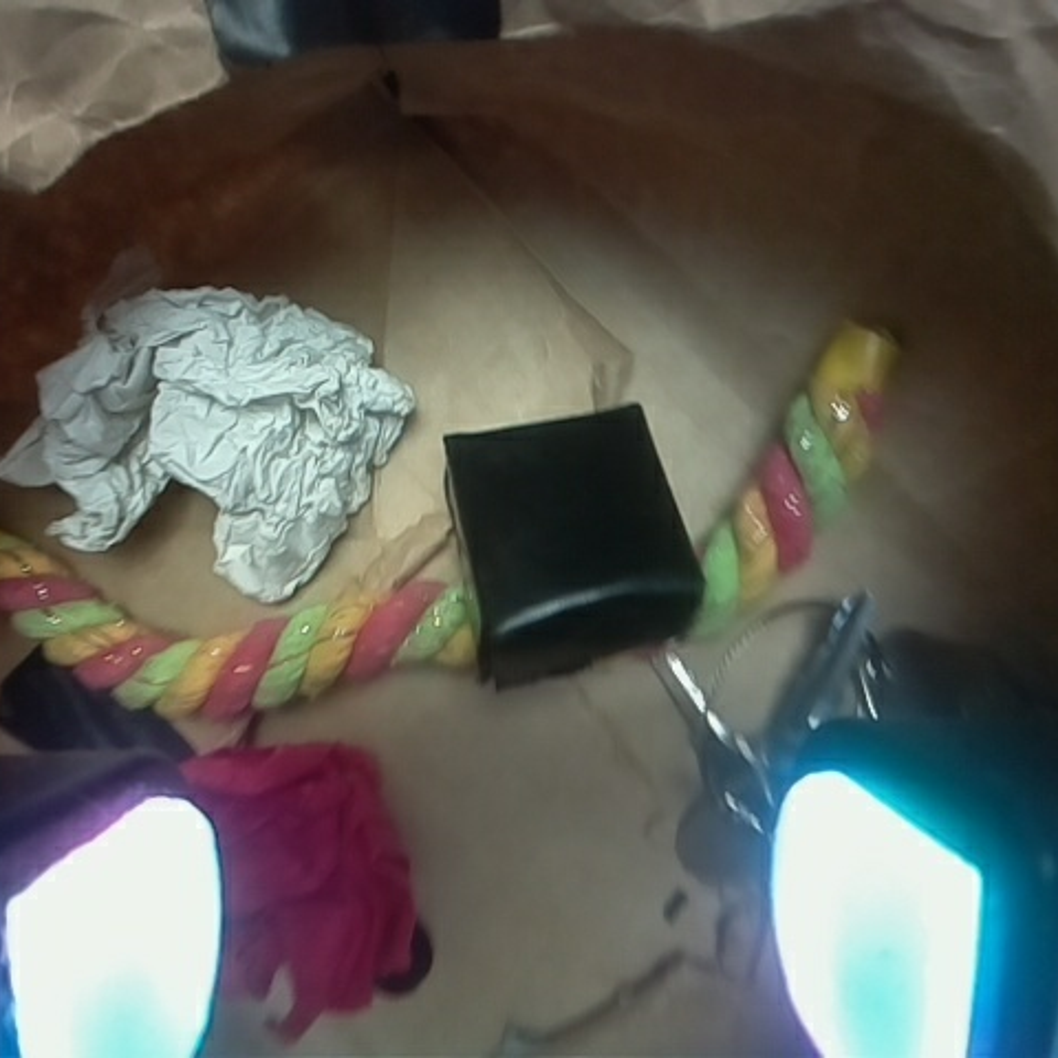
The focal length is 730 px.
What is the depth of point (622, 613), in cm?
12.8
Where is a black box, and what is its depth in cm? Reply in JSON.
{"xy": [567, 541], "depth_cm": 13.1}
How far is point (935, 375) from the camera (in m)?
0.13
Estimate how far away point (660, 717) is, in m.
0.16
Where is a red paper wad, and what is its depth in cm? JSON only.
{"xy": [307, 871], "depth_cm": 13.4}
